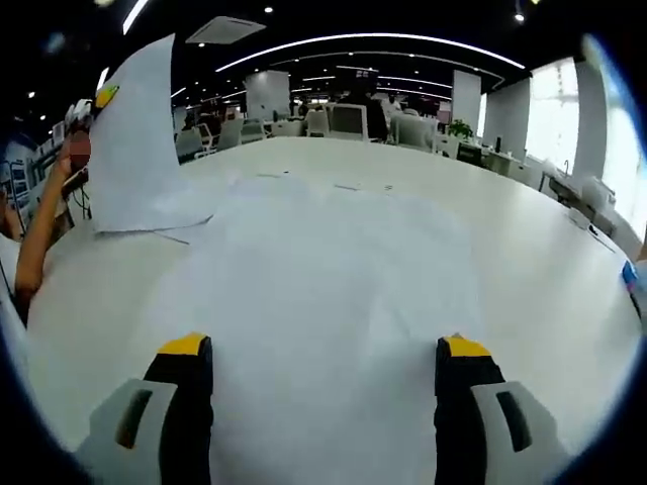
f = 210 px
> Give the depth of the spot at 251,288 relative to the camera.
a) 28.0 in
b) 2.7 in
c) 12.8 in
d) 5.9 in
d)
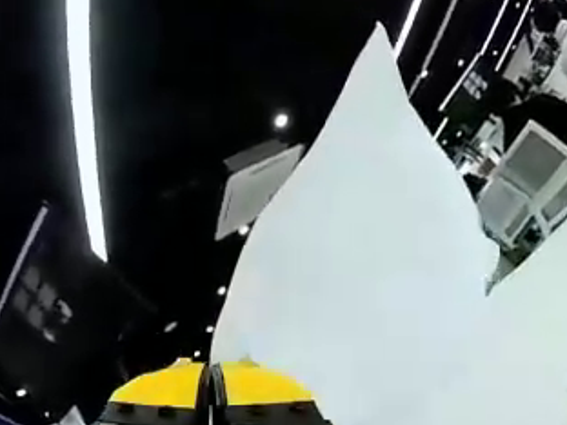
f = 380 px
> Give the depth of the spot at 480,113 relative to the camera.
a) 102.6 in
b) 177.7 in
a)
